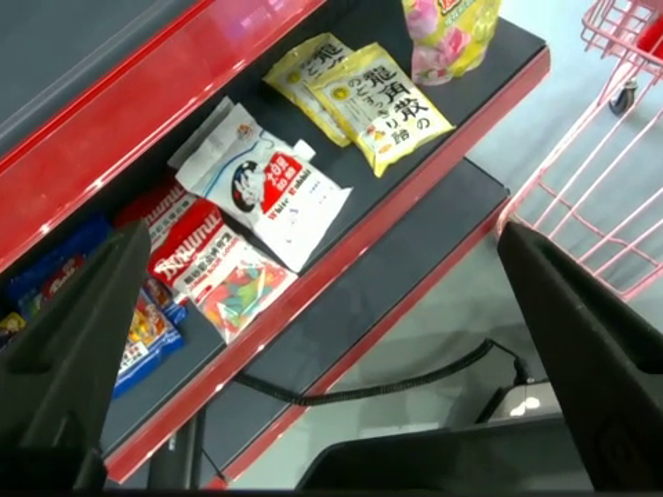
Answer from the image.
Along the viewing direction, how far away is the surface at x=416, y=232? Answer in a sentence.
Answer:
The surface at x=416, y=232 has a depth from the camera of 39.8 in.
What's the straight distance from the surface at x=416, y=232 over to the surface at x=25, y=100? Answer in a sentence.
Answer:
The 3D distance between the surface at x=416, y=232 and the surface at x=25, y=100 comes to 34.2 in.
Now find how far the surface at x=435, y=253 is from the surface at x=562, y=95. Answer in a sentence.
Answer:
The vector from the surface at x=562, y=95 to the surface at x=435, y=253 has a length of 22.4 in.
Depth order question: does the surface at x=439, y=191 come after the surface at x=562, y=95 going away from the camera? Return a boolean.
Answer:
False
how far away is the surface at x=170, y=355 from the surface at x=439, y=191
Answer in a sentence.
Answer:
The surface at x=439, y=191 and the surface at x=170, y=355 sit about 27.5 in from each other.
